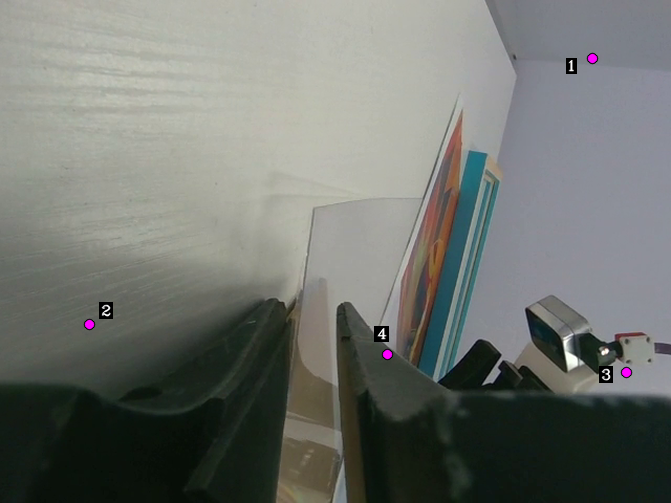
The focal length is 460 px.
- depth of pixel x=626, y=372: 91.0 centimetres
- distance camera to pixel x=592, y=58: 75.6 centimetres
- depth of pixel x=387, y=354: 9.6 centimetres
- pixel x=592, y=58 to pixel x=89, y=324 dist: 88.8 centimetres
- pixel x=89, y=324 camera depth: 8.0 centimetres
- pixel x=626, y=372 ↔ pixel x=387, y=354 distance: 101.9 centimetres
